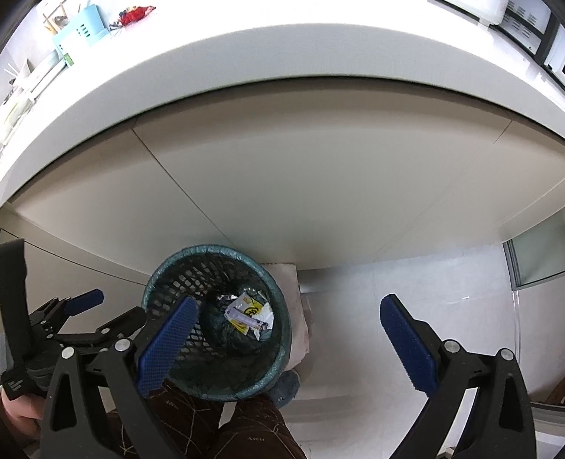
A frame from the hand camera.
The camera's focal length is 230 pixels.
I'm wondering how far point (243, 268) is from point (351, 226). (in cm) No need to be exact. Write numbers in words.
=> Twenty-one centimetres
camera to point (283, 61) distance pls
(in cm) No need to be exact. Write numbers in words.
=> Eleven centimetres
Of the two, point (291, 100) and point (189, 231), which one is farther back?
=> Point (189, 231)
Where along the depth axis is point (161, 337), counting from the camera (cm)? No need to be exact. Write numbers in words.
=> Seven centimetres
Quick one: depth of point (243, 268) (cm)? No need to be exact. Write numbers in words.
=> Forty-one centimetres
